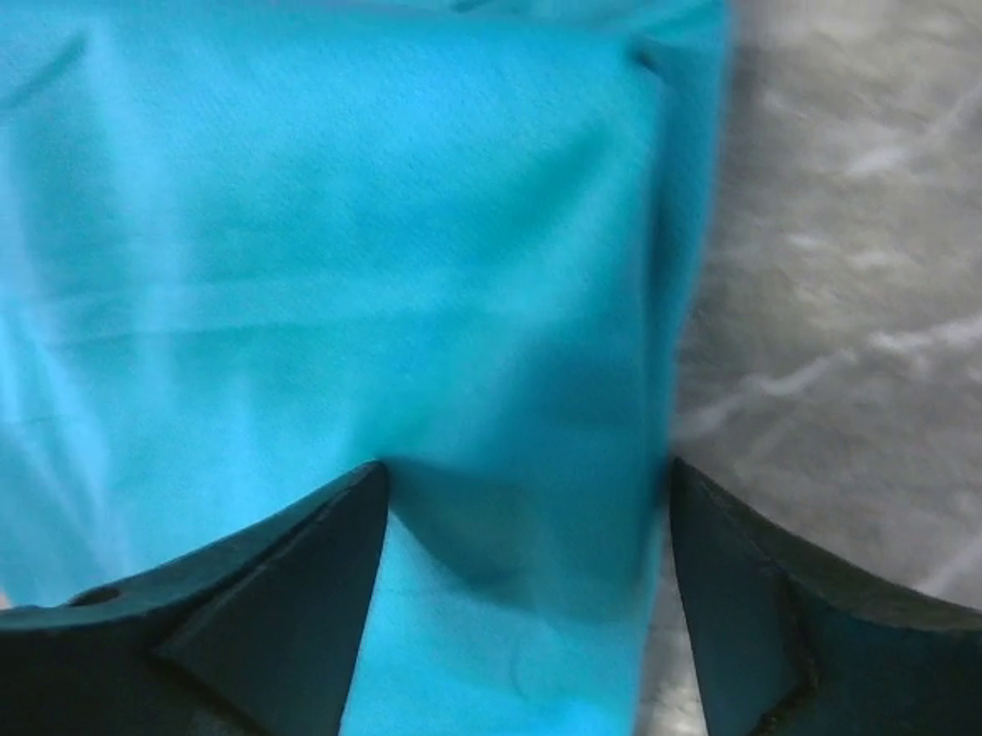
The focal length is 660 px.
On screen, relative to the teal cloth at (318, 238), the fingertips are lower.
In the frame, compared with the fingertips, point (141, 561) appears lower.
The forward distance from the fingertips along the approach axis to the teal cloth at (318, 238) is 1.0 in.
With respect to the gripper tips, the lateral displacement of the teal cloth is 1.6 in to the left.
